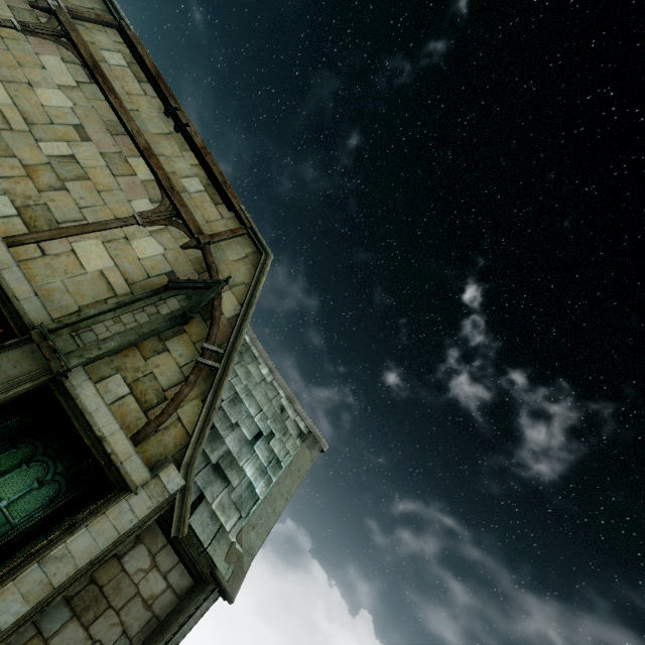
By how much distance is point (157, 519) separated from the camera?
665cm

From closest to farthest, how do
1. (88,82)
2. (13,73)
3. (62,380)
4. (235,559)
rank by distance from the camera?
(62,380)
(235,559)
(13,73)
(88,82)

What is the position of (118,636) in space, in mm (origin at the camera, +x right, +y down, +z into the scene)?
(-3639, 5597, 5750)

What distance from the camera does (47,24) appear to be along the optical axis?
8844 millimetres

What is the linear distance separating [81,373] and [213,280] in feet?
11.4

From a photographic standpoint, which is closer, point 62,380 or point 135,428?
point 62,380

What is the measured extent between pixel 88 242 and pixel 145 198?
2073 millimetres

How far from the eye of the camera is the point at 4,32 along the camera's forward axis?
318 inches

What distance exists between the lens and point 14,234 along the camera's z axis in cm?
672

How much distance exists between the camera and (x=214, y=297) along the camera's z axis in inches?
345

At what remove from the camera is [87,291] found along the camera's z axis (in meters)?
7.14

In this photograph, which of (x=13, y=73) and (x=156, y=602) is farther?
(x=13, y=73)

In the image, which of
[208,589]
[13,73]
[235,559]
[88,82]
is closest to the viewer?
[208,589]

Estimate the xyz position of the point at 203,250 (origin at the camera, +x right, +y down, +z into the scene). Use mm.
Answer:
(-3368, -2032, 9094)

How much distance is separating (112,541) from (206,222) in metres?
7.93

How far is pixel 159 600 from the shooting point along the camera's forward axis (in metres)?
6.25

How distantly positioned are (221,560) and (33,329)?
5.95 m

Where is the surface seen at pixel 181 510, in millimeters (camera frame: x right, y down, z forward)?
(-2866, 3832, 6574)

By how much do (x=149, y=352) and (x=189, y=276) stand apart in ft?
7.67

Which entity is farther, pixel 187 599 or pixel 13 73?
pixel 13 73

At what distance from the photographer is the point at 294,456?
33.9 ft

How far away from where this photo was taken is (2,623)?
4703 mm

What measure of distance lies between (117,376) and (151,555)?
366cm
